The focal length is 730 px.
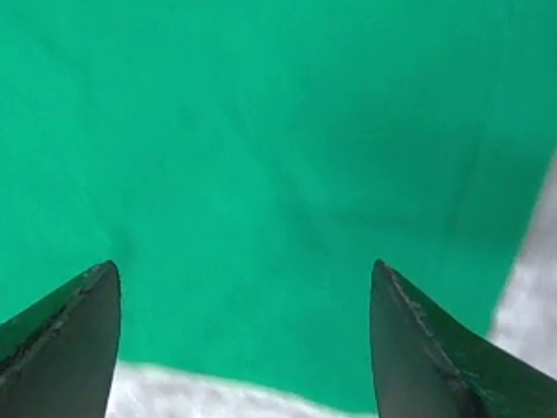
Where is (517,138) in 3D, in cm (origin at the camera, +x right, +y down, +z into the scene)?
(6.2, -1.8, 18.9)

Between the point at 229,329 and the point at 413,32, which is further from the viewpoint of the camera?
the point at 229,329

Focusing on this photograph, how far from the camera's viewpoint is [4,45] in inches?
8.20

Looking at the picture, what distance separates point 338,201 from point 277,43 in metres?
0.047

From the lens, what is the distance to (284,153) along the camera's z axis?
203 mm

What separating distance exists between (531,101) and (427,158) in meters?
0.030

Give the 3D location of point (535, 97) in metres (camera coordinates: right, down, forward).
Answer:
(0.065, -0.028, 0.185)

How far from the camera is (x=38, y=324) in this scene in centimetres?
10.9

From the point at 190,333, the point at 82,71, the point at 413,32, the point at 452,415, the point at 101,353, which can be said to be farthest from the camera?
the point at 190,333

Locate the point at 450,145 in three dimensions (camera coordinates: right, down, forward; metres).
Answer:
(0.045, -0.017, 0.193)

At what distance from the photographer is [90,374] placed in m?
0.126

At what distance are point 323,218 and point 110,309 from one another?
0.082 metres

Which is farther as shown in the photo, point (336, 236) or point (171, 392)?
point (171, 392)

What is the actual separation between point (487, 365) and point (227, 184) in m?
0.126

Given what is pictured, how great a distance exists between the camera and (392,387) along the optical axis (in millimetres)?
120

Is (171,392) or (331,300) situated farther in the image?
(171,392)

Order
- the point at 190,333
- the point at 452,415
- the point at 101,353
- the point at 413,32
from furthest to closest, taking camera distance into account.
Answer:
the point at 190,333, the point at 413,32, the point at 101,353, the point at 452,415

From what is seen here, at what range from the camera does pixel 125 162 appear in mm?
214

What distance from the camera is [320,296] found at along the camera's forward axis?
0.707 feet

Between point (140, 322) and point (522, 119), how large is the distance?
129 millimetres

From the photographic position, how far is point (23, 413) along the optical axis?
9.3 centimetres

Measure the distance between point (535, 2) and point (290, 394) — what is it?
13.4 cm

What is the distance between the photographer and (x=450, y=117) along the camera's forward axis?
0.626 ft
